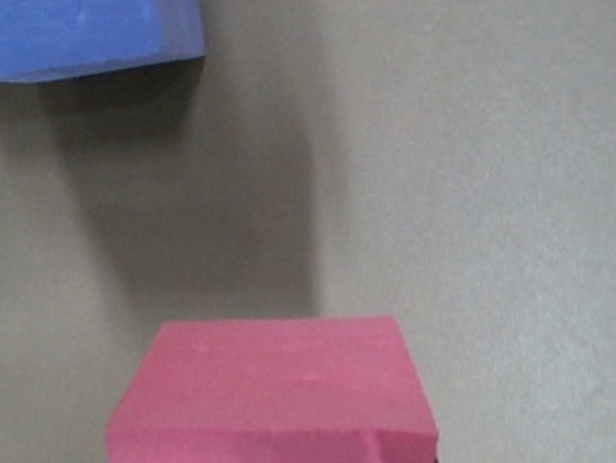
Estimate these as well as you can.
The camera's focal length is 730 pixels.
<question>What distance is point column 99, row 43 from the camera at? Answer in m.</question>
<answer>Maybe 0.174 m.</answer>
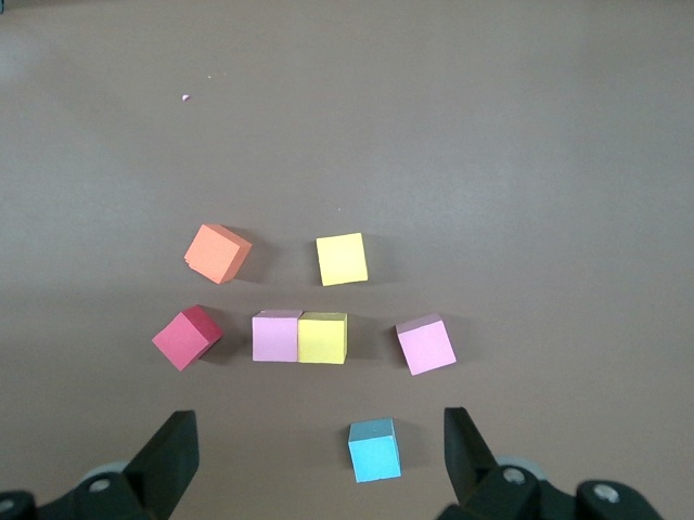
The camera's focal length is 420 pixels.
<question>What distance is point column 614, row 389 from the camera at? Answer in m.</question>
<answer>Maybe 0.589 m.</answer>
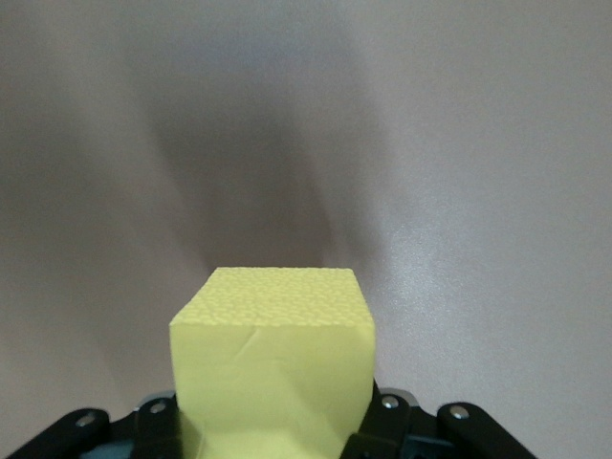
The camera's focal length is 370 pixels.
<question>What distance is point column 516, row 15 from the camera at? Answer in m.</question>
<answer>Maybe 0.190 m.</answer>
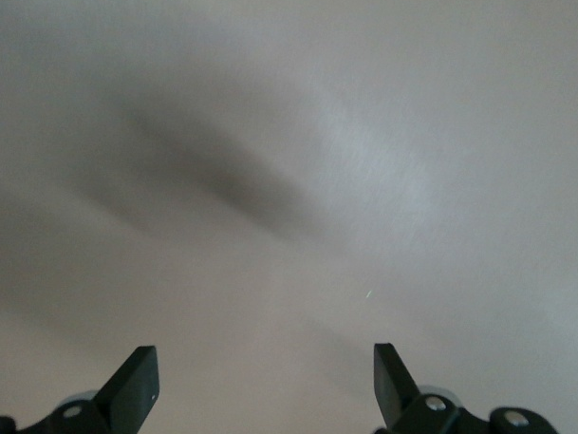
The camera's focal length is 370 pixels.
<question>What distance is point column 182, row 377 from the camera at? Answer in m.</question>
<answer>Maybe 0.321 m.</answer>
